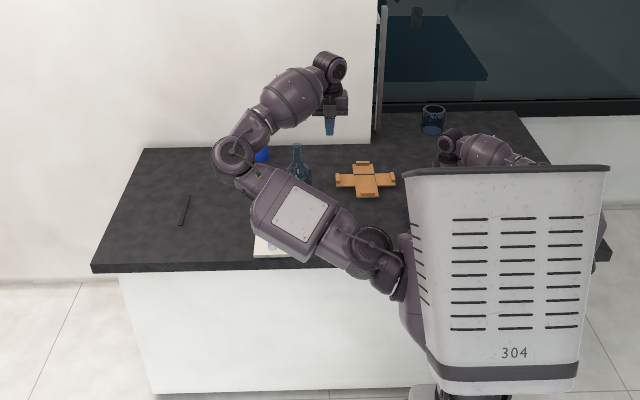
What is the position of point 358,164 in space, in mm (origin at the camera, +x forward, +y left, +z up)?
(2133, -150, 138)

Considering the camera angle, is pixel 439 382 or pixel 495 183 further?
pixel 439 382

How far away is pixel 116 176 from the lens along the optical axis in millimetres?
2376

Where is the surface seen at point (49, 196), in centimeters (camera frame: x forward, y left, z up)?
(242.8, 119.7, 1.5)

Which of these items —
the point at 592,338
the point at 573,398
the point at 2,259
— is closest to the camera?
the point at 573,398

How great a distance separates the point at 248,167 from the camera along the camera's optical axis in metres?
1.246

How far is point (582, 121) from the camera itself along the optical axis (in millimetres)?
2902

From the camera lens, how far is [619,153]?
302.4 centimetres

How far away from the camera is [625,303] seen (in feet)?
8.494

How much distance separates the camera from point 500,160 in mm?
1658

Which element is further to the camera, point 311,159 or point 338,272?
point 311,159

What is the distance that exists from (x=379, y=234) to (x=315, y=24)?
1.092m

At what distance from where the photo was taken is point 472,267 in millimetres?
952

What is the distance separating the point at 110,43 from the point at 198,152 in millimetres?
526

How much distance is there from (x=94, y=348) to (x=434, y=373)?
182.5cm

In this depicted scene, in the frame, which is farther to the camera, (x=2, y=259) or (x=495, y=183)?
(x=2, y=259)

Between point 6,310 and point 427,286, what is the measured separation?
232.6cm

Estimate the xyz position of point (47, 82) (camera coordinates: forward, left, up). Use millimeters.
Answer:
(2119, 1053, 454)

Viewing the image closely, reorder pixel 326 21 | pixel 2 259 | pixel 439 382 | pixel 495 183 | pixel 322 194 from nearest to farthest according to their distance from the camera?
pixel 495 183 → pixel 439 382 → pixel 322 194 → pixel 326 21 → pixel 2 259

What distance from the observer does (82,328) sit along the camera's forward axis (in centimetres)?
248.9

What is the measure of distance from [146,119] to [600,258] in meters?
1.744

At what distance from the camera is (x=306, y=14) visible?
199.4cm

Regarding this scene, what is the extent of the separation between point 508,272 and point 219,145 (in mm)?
676
